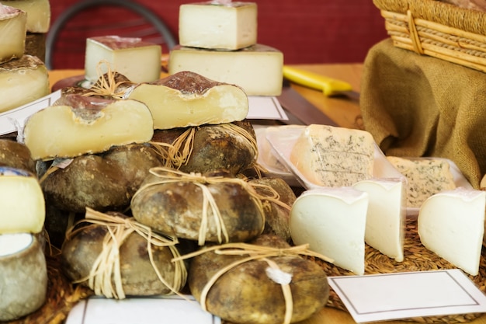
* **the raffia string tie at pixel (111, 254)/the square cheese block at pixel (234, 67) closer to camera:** The raffia string tie.
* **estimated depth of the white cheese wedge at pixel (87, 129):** 111.0 cm.
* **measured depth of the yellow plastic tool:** 190.1 cm.
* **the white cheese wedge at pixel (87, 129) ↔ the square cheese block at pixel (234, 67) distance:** 58.0 cm.
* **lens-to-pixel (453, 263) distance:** 116.2 cm.
